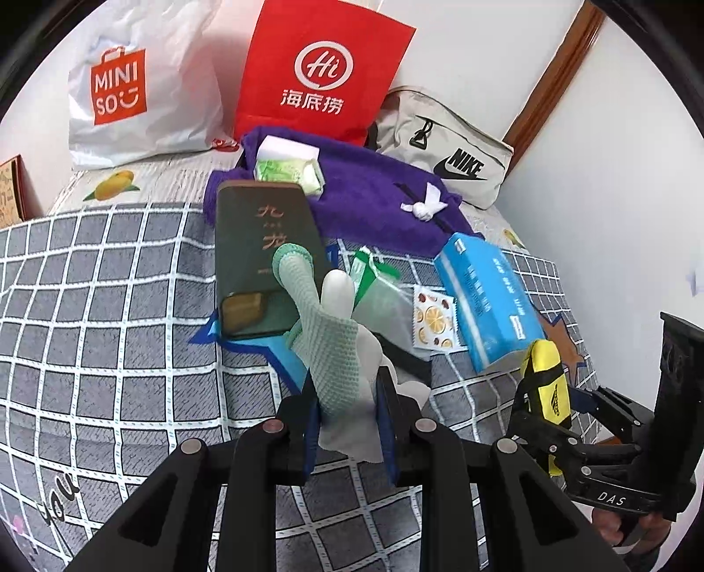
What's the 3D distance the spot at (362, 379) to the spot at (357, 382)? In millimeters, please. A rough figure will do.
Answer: 3
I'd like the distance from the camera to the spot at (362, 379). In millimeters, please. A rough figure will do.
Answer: 100
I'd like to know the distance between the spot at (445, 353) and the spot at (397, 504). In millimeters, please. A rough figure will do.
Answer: 154
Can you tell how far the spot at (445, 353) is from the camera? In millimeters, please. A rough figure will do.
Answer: 259
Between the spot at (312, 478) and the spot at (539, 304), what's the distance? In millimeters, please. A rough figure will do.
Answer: 458
